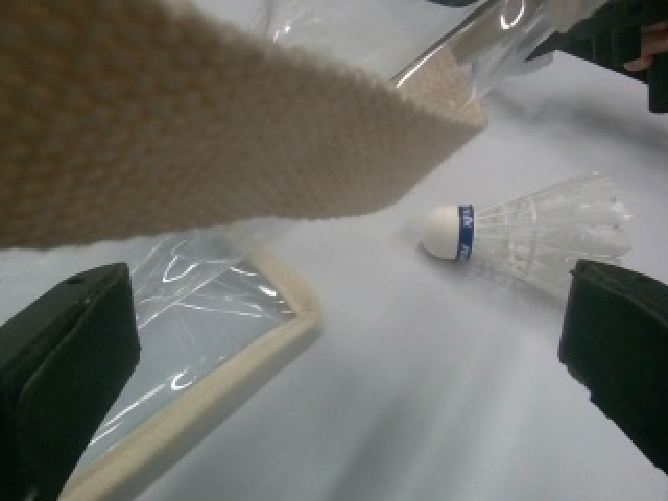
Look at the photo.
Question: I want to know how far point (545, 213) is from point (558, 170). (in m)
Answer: 0.152 m.

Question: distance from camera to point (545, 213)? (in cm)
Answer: 20.1 cm.

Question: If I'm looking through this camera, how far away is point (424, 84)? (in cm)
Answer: 11.9 cm.

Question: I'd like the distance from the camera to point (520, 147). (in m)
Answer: 0.346 m.

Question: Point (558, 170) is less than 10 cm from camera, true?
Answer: No.

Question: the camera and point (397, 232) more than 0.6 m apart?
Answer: No.

